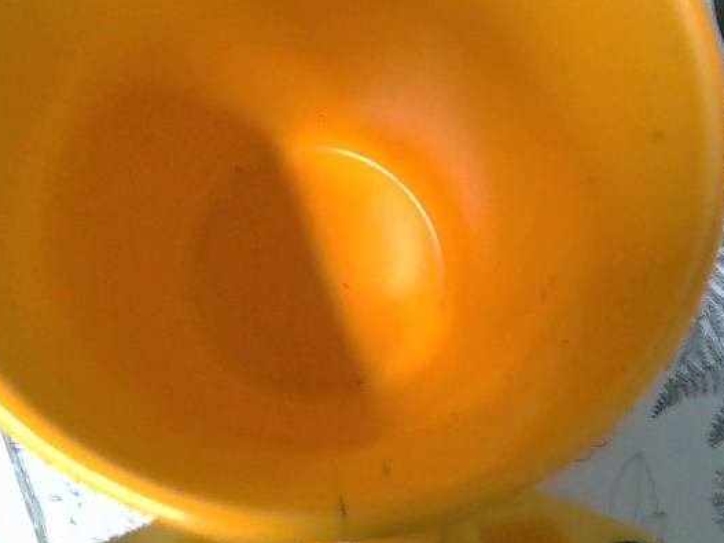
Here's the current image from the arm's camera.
Q: how far away is the spot at [683, 397] from the camera in this shot
Give it in centimetres. Digits only.
A: 15.2
Q: Give me the range from the camera to the spot at [676, 30]. Give it in centimetres. Digits only.
A: 6.0
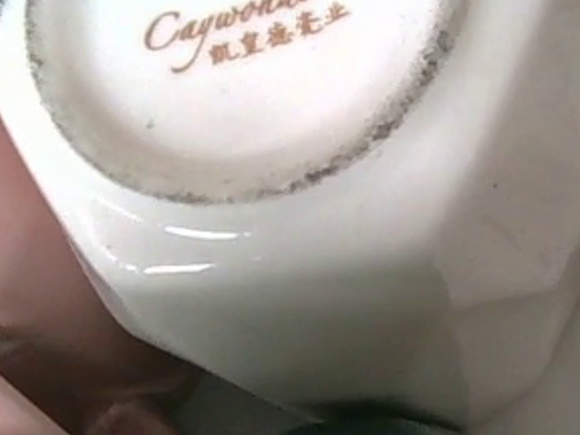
Q: how far away is the spot at [129, 345] from the camera in this shot
Give it in centimetres. Digits only.
A: 14.1
Q: Give me the range from the camera to the spot at [244, 119]. Give it in centimetres. Digits only.
A: 7.8
